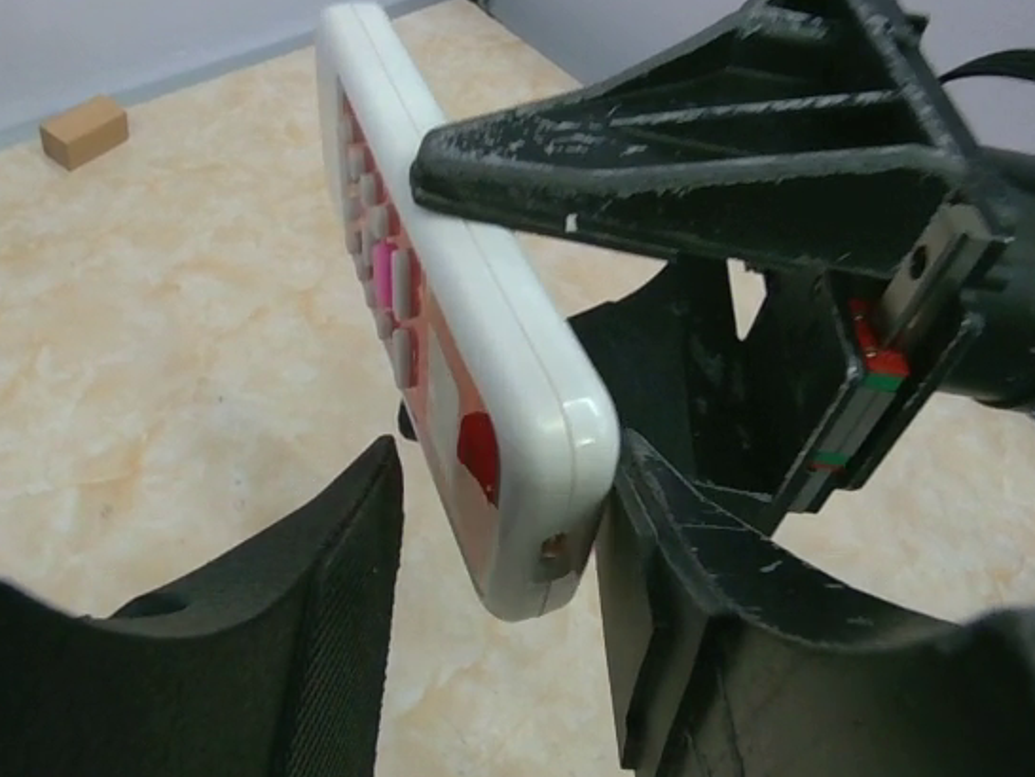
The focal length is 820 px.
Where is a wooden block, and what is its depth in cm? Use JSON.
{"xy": [84, 133], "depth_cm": 53.5}
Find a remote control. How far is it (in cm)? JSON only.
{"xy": [503, 391], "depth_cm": 11.0}
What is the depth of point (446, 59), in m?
0.743
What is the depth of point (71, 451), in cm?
42.6
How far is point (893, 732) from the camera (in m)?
0.044
